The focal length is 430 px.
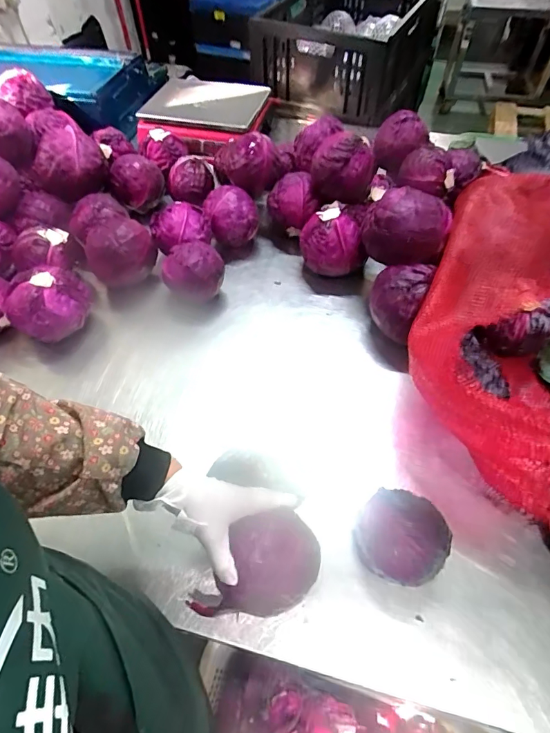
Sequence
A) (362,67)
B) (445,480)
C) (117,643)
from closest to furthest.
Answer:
(117,643) → (445,480) → (362,67)

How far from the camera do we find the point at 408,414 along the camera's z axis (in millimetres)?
690

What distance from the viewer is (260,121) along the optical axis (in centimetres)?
127.7

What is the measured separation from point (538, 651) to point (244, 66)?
9.423 ft

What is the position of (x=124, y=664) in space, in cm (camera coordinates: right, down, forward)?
(-12.0, 23.7, 34.0)

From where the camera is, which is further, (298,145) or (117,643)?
(298,145)

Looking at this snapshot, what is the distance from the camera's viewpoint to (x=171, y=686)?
0.422 meters

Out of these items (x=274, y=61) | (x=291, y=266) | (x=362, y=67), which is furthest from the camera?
(x=274, y=61)

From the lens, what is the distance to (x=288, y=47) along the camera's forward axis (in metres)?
1.220

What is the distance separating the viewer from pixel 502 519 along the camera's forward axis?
1.908 ft

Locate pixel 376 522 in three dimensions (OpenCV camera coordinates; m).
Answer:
(0.131, 0.201, 0.551)

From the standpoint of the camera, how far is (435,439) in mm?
659

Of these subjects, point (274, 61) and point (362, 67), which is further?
point (274, 61)

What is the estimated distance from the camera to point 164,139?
1.026 metres

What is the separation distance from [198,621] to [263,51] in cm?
149.2

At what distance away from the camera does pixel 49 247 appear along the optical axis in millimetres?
788

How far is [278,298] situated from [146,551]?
504 millimetres

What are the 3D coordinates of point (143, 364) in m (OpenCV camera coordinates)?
(-0.231, -0.004, 0.748)

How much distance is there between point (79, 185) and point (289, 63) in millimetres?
738

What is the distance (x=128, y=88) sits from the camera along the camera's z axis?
1.193 meters

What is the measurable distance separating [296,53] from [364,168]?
2.277 feet

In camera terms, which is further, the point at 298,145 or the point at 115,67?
the point at 115,67

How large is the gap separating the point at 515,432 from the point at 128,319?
68.2 centimetres
